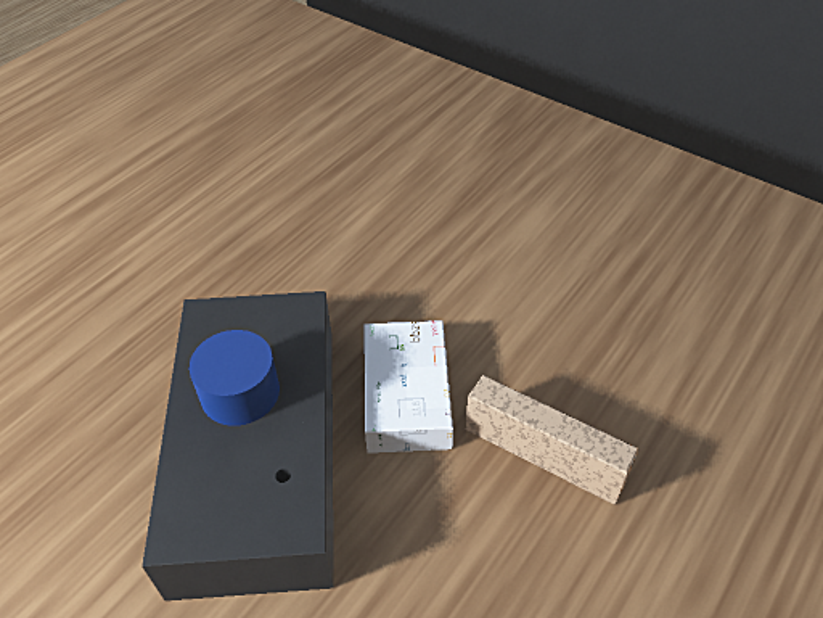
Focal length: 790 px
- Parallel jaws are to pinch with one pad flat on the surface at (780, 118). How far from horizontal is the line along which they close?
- 0 deg
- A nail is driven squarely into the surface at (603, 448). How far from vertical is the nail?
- 0 deg
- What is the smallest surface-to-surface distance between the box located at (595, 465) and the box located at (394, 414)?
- 0.3 inches
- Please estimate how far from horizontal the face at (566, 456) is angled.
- 90 deg
